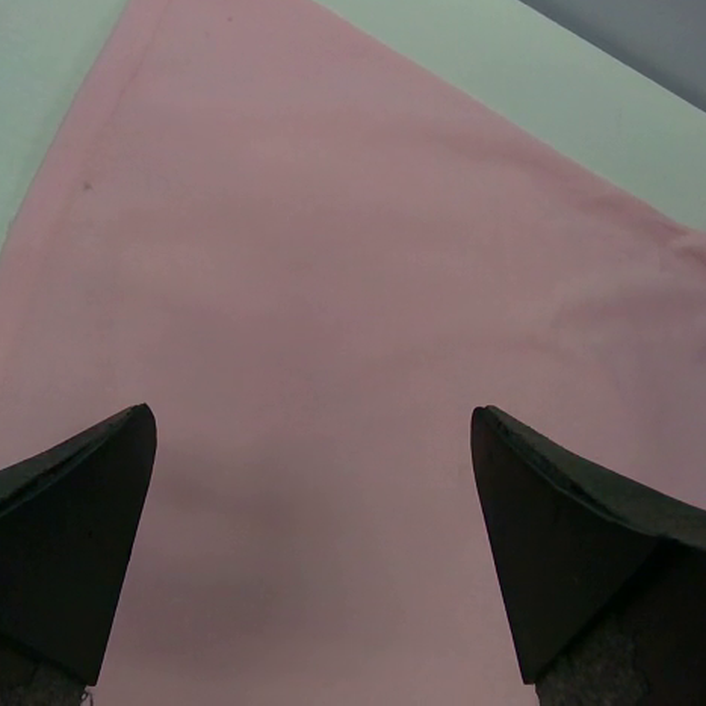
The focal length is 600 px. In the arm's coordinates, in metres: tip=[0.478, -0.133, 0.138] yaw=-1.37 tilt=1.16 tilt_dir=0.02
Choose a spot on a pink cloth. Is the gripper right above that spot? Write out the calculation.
Pink cloth: pixel (281, 241)
Going straight down, the gripper lands at: (216, 448)
Gap right in the picture ~ 0.024 m
Gap up in the picture ~ 0.097 m
Picture right, in the arm's axes = (cos(yaw), sin(yaw)) = (cos(-1.37), sin(-1.37)) = (0.199, -0.980)
Picture up, in the arm's axes = (-sin(yaw), cos(yaw)) = (0.980, 0.199)
Move = gap right * picture right + gap up * picture up = 0.024 * (0.199, -0.980) + 0.097 * (0.980, 0.199) = (0.100, -0.004) m
New position = tip + move = (0.478, -0.133) + (0.100, -0.004) = (0.578, -0.137) m
Length of the move = sqrt(0.100**2 + (-0.004)**2) = 0.100 m
Lined up (within 0.02 m)? 0.100 >= 0.02, so no
